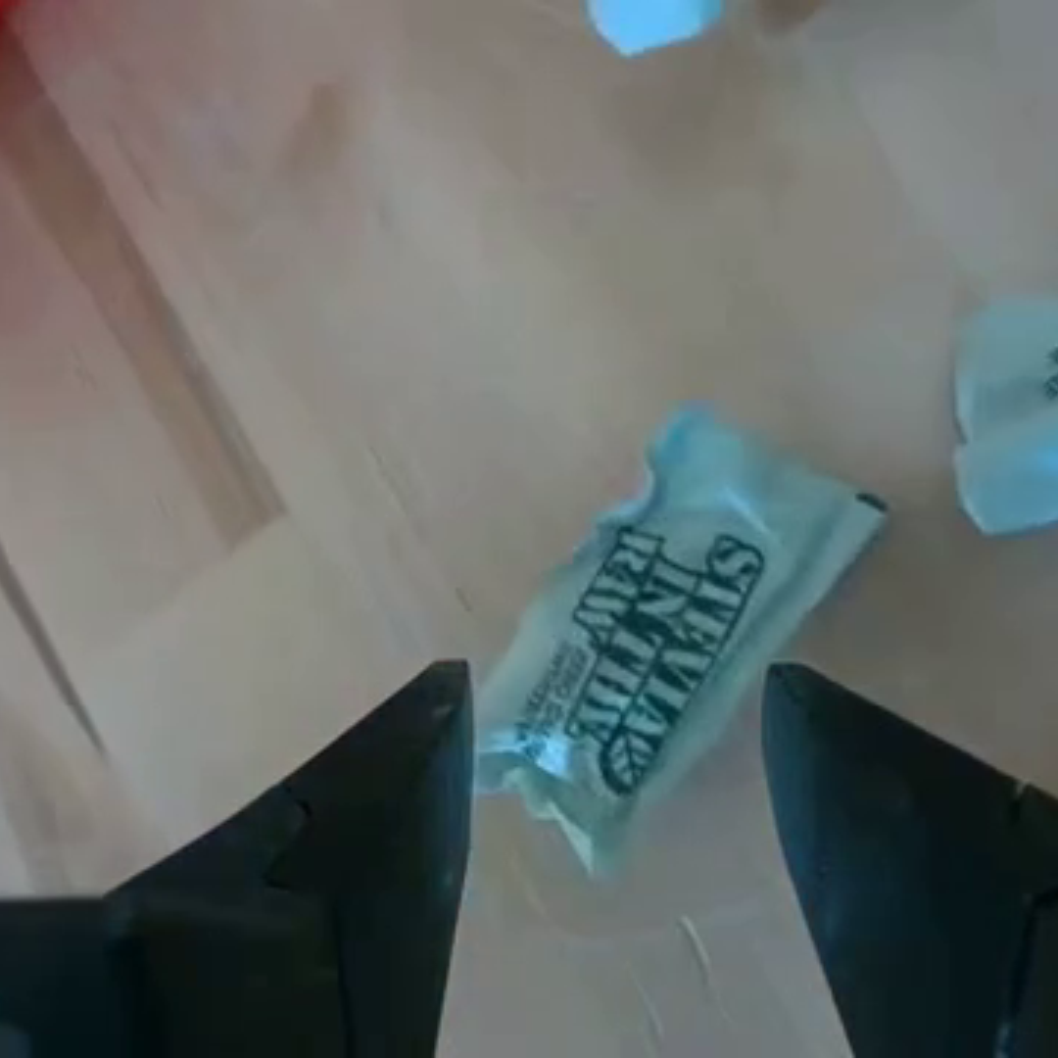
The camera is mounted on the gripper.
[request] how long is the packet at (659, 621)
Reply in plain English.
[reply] Best guess, 5.2 cm.
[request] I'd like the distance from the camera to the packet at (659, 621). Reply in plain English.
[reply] Estimated at 11.2 cm.
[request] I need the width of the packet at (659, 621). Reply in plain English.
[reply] Roughly 2.7 cm.
